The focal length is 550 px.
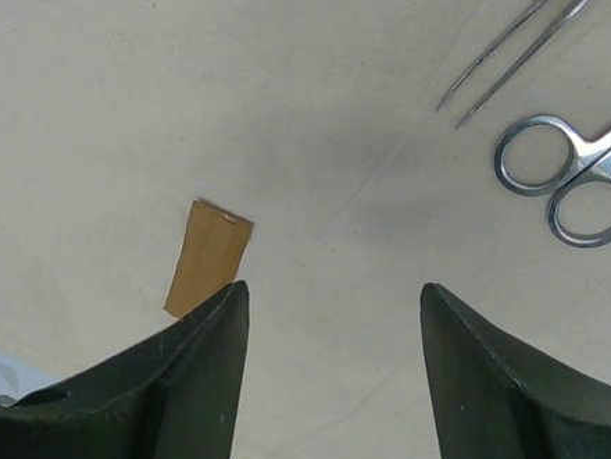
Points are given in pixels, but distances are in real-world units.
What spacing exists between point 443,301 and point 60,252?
0.18m

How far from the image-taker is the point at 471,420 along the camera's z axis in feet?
0.31

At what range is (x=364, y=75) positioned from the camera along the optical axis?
7.04 inches

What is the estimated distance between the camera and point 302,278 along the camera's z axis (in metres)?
0.22

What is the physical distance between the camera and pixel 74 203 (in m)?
0.23

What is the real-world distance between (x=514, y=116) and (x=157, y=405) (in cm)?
14.4

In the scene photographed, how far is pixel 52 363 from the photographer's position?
0.908ft

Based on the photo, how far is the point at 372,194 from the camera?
0.644ft

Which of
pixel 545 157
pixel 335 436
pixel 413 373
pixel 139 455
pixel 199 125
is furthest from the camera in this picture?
pixel 335 436

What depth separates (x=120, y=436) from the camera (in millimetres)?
65

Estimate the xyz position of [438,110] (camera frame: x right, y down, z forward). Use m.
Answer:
(0.044, -0.039, 0.177)

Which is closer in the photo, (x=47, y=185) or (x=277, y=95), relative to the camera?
(x=277, y=95)

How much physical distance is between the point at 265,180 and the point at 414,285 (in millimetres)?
69

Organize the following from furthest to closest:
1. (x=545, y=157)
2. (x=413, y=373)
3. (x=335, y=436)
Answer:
(x=335, y=436), (x=413, y=373), (x=545, y=157)

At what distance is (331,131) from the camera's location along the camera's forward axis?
0.623 ft

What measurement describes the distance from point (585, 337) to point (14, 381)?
0.28m

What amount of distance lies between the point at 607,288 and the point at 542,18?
3.86 inches

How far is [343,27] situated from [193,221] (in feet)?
0.31

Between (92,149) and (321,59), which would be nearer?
(321,59)

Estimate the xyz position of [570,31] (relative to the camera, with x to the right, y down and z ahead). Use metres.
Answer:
(0.079, -0.059, 0.158)

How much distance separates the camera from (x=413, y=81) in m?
0.18

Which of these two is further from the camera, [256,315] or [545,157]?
[256,315]

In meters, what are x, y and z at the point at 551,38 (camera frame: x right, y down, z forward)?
(0.075, -0.058, 0.160)
